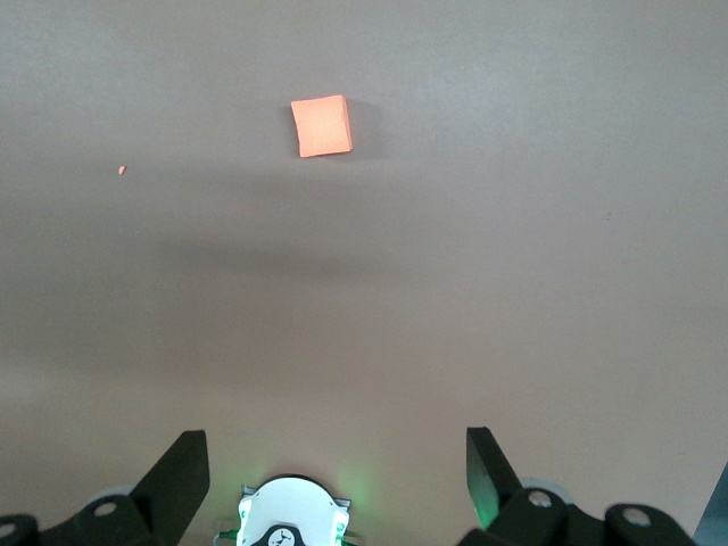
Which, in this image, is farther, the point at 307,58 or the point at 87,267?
the point at 87,267

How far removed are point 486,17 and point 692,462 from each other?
728 millimetres

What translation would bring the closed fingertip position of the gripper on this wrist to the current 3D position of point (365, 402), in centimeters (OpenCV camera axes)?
(0.9, 13.8, 51.9)

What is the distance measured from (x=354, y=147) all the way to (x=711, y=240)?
0.487 metres

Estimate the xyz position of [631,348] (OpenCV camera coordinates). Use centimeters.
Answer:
(38.4, 10.7, 63.2)

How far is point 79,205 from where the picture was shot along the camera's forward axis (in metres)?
0.604

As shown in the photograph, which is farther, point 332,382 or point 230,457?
point 230,457

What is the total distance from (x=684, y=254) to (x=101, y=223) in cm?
79.8

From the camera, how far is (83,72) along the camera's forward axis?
1.801ft

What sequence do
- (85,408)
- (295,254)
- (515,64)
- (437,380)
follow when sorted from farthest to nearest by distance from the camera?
(85,408), (437,380), (295,254), (515,64)

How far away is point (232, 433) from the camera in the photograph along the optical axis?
2.345 ft

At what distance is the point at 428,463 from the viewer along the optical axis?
2.344 ft

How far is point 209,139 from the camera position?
22.37 inches

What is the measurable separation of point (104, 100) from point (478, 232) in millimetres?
515

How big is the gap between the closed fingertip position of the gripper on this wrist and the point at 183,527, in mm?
58

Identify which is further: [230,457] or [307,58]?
[230,457]

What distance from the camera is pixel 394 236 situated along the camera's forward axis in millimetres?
597

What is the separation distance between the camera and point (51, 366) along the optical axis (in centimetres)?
69.0

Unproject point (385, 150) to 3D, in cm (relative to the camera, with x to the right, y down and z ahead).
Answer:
(2.3, -15.9, 56.3)

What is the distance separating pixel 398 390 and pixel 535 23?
519mm

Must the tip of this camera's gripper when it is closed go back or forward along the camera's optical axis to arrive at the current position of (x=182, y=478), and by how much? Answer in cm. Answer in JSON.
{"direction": "back", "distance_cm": 3.5}

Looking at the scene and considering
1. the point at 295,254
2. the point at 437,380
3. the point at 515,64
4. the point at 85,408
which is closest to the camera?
the point at 515,64

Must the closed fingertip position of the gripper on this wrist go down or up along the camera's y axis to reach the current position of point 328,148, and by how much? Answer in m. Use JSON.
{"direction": "up", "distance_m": 0.213}

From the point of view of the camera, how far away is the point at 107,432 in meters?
0.726

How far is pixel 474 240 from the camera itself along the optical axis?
23.38 inches

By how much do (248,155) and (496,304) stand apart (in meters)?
0.394

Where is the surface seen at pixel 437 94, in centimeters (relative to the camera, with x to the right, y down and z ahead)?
(8.6, -22.1, 53.8)
